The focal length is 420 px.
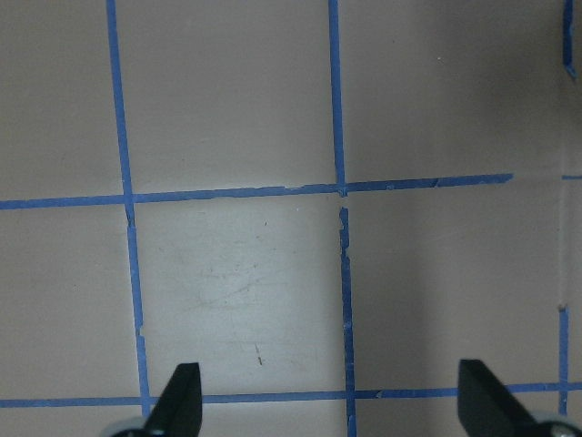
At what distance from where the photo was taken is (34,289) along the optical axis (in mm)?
483

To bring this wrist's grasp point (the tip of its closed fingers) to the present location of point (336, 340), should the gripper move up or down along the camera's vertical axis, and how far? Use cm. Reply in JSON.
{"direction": "down", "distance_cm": 7.9}

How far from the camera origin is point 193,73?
1.486 ft

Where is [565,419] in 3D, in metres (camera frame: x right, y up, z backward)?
(0.308, -0.226, -0.475)

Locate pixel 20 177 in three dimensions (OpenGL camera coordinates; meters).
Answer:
(-0.306, 0.047, -0.471)

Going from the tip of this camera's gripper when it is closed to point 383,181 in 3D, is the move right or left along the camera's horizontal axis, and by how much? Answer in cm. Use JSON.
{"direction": "right", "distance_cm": 8.5}

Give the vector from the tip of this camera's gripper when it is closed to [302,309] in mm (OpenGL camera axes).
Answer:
(-2, -43, -314)

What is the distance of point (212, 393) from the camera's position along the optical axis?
0.49m

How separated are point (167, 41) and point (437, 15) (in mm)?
286

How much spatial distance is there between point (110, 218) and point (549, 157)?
0.48 metres

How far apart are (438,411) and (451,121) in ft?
1.06

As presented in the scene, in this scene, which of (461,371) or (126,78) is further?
(126,78)

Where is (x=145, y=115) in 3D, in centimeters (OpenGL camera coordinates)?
(-16.2, 11.4, -45.9)

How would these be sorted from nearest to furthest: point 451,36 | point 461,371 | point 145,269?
point 461,371
point 451,36
point 145,269

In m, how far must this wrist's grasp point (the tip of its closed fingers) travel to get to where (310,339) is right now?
0.33

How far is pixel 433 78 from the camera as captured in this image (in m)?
0.45

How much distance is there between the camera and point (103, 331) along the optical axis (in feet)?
1.59

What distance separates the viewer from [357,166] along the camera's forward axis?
0.46 meters

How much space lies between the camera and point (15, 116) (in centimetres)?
46.4

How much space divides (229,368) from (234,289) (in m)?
0.09

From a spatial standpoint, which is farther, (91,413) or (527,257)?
(91,413)

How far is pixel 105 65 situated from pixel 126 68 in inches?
0.92

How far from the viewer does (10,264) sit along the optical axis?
481 mm

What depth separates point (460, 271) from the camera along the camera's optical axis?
0.46 m

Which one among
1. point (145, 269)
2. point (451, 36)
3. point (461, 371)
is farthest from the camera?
point (145, 269)

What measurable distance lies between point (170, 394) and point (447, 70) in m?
0.43
